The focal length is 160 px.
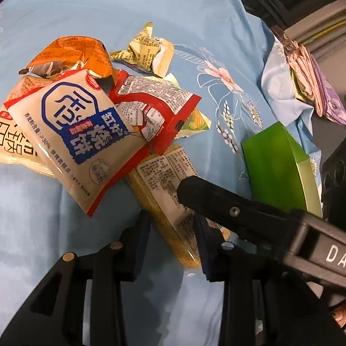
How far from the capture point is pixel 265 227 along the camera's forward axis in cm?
5.5

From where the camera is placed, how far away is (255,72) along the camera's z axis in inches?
16.85

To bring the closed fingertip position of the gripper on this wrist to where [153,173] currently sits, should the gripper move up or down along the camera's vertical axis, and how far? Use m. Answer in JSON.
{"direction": "up", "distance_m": 0.035}

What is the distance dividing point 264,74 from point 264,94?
7.5 centimetres

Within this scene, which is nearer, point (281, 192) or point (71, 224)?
point (71, 224)

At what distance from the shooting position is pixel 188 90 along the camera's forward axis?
0.683ft

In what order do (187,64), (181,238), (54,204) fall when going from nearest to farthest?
(54,204), (181,238), (187,64)

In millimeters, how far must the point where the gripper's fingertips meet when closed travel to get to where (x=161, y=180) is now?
32

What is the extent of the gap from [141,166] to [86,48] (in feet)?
0.37

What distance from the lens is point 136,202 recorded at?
0.12 metres

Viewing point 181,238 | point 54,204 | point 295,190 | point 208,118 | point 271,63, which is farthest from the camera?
point 271,63

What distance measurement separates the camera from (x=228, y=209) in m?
0.07

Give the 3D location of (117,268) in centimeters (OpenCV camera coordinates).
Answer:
(-2.7, 4.6, 6.5)

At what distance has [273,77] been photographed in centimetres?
41.6

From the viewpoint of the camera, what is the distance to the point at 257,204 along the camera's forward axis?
70mm

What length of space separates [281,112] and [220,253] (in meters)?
0.56

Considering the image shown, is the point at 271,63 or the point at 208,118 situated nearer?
the point at 208,118

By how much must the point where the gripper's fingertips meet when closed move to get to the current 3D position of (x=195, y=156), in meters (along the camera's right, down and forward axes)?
(0.023, -0.053, 0.039)

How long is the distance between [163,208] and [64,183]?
0.07m

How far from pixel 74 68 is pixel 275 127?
0.24 m

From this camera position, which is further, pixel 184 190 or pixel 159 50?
pixel 159 50

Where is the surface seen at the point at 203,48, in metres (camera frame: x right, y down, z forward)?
(0.076, -0.309, 0.314)

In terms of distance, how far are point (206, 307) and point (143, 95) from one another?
7.89 inches

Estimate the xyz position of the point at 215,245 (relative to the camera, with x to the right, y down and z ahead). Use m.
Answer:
(0.022, 0.038, 0.077)

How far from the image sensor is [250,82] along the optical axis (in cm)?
41.8

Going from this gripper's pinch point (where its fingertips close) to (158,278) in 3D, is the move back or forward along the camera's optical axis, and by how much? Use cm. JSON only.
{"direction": "back", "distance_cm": 2.5}

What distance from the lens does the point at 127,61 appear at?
16.0 centimetres
